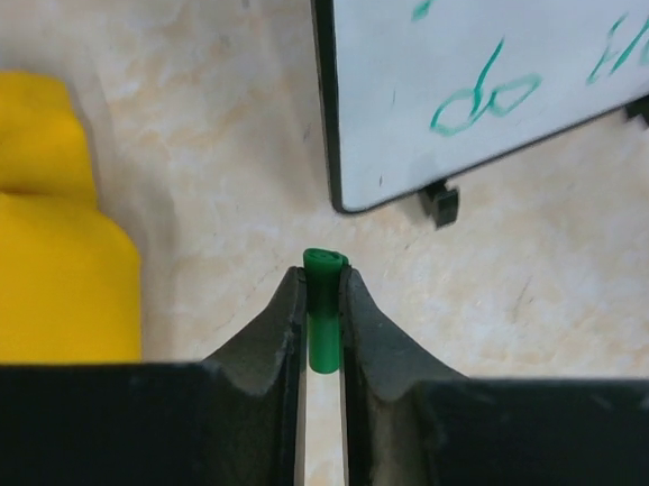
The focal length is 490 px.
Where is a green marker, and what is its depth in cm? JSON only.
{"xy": [325, 262], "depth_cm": 14.1}
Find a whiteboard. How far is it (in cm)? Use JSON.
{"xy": [486, 43], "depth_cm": 19.0}
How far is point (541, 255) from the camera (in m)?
0.309
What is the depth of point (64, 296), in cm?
20.3
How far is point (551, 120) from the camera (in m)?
0.267
